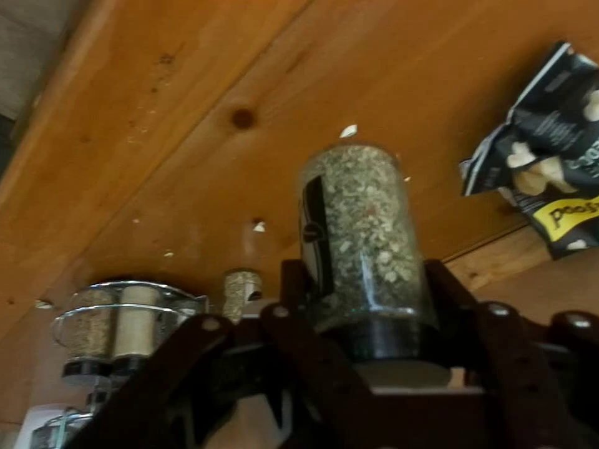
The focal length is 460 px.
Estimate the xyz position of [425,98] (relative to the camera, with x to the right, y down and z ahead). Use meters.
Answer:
(0.084, -0.084, 0.310)

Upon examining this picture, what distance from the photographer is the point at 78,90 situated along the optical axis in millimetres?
283

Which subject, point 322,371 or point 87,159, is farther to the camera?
point 87,159

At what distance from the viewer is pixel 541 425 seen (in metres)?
0.076

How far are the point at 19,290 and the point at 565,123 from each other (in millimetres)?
534

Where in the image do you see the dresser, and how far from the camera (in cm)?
(184,193), 37.7 cm

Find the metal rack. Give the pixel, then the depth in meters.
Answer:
(128, 305), 0.440 meters

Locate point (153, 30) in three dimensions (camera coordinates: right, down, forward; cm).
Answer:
(-8.2, -10.8, 25.3)

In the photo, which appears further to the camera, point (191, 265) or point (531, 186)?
point (191, 265)

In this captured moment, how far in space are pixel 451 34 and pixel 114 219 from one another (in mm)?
302

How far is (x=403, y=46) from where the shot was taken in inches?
10.83

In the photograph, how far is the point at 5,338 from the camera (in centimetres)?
60.3

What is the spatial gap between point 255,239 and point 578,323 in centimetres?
34.4

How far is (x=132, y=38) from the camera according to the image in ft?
0.841

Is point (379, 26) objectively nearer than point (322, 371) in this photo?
No

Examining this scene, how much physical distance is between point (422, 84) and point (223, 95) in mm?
129

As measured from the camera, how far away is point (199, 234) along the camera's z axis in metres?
0.430

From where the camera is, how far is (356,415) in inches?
3.07

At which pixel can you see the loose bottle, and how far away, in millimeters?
(238, 289), 474 millimeters

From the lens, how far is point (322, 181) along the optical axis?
0.545 ft
